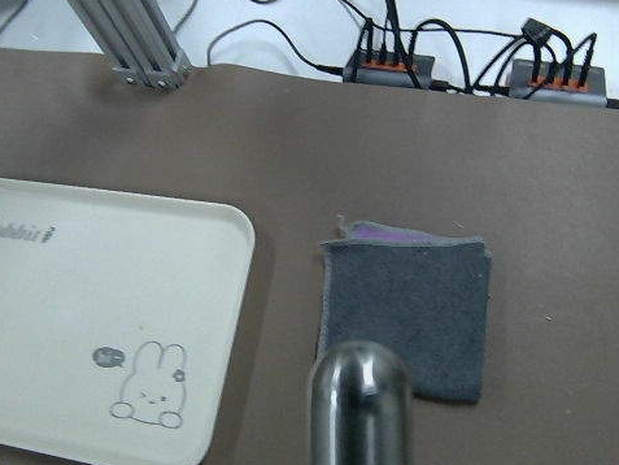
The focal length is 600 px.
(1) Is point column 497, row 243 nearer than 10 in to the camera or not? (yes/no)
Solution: No.
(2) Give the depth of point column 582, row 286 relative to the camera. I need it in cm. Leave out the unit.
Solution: 45.6
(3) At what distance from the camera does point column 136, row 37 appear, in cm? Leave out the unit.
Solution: 51.8
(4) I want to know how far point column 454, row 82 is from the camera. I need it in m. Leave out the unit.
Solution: 0.649
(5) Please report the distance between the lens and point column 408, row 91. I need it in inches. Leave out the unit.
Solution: 21.4
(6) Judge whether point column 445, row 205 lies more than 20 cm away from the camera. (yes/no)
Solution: Yes.
